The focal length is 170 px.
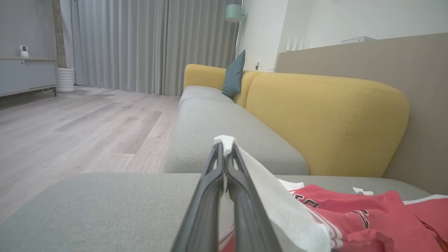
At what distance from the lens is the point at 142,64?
10.694 feet

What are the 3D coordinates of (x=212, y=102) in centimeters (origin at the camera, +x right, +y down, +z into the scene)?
(-9.8, -25.4, 139.7)

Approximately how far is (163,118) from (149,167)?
3.590ft

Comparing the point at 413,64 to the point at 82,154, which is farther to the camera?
the point at 82,154

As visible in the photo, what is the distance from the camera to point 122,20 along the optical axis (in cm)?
297.2

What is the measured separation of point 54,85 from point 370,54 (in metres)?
3.31

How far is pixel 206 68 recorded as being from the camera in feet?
9.10

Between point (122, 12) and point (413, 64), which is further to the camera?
point (122, 12)

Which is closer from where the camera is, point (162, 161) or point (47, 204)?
point (47, 204)

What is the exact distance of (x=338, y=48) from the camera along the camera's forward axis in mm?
1031

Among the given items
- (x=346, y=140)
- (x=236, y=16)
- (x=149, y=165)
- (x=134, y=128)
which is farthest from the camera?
(x=236, y=16)

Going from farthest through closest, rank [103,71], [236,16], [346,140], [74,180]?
[103,71]
[236,16]
[346,140]
[74,180]

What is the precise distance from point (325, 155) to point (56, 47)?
11.932 feet

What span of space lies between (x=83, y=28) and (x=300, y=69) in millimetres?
3726

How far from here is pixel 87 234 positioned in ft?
0.79

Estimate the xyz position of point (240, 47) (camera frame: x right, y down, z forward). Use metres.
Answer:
(0.301, -1.638, 3.221)

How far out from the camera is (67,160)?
3.254ft

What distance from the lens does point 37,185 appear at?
30.44 inches

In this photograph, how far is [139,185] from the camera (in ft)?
1.21

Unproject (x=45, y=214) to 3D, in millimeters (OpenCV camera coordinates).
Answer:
(-298, 135, 267)

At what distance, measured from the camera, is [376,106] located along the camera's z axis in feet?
1.90

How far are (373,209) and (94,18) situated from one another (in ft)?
13.96

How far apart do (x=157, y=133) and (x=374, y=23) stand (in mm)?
1826
